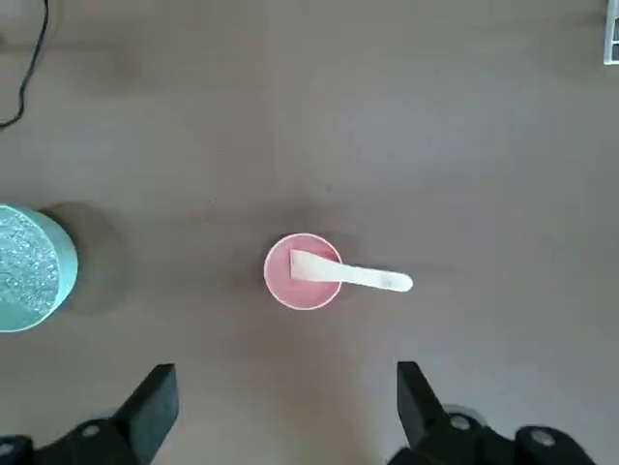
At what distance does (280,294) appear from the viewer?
0.579 metres

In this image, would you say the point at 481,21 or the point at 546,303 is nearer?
the point at 481,21

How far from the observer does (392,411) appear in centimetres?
66.2

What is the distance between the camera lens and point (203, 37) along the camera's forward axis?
22.41 inches

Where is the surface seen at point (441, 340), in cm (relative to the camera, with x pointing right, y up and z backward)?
(22.1, -18.0, -63.2)

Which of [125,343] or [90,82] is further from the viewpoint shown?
[125,343]

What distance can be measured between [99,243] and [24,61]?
308 mm

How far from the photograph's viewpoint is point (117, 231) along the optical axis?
2.076 feet

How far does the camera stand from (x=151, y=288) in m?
0.648

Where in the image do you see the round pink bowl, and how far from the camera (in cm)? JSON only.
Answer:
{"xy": [278, 279], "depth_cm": 58.7}

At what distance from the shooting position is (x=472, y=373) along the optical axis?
639 mm

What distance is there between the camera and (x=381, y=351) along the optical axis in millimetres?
642

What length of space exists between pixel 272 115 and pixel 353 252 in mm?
252

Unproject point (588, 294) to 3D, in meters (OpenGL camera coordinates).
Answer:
(0.450, -0.097, -0.602)

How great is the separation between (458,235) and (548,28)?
32.4 centimetres

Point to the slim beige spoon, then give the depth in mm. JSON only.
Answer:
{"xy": [353, 274], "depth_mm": 548}

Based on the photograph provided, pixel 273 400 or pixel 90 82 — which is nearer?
pixel 90 82

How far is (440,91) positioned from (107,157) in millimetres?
539

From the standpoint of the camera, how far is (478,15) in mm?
540
